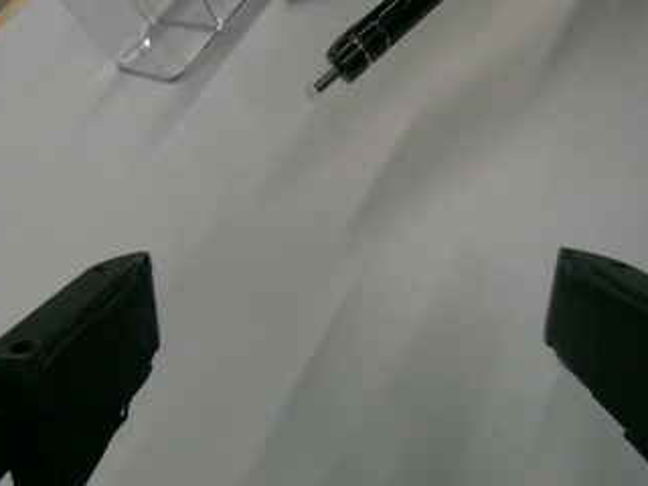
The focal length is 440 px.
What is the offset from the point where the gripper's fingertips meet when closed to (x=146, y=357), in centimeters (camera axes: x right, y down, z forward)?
(-4.0, 1.5, -2.8)

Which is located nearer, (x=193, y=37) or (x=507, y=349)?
(x=507, y=349)

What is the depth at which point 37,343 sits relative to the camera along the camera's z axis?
0.059 meters

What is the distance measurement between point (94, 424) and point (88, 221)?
16.5cm

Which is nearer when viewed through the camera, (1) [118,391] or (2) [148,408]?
(1) [118,391]

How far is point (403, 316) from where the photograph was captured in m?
0.145

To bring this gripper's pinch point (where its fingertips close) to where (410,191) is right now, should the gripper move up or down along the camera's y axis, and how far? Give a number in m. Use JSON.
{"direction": "up", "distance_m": 0.027}

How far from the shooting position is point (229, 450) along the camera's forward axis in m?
0.140

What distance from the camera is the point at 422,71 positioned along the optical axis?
0.193 m

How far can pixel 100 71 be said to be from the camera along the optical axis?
0.881 feet

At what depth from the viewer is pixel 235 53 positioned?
0.237 meters

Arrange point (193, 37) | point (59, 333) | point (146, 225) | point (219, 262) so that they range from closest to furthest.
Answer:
point (59, 333), point (219, 262), point (146, 225), point (193, 37)

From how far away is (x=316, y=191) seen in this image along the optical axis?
17.8 cm

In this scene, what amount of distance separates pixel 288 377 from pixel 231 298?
0.128 feet

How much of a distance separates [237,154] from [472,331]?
12.6cm

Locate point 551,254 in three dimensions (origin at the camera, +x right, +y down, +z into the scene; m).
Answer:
(0.072, 0.003, 0.141)

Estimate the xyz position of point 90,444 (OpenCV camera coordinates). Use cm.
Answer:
(-3.7, 3.2, 6.7)

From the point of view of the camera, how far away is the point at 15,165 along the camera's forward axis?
248 millimetres

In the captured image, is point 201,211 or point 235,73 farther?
point 235,73

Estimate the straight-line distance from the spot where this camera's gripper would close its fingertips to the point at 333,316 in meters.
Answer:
0.042

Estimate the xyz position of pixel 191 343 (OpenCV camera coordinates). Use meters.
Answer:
(-0.050, 0.037, 0.162)

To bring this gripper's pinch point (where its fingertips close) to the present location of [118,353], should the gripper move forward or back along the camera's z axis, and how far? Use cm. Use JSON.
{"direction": "back", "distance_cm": 3.9}

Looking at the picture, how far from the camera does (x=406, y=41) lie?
205mm

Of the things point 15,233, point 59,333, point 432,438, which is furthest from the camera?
point 15,233

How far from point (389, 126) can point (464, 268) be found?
0.070m

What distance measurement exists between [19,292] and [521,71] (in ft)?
0.789

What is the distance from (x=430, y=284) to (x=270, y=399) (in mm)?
65
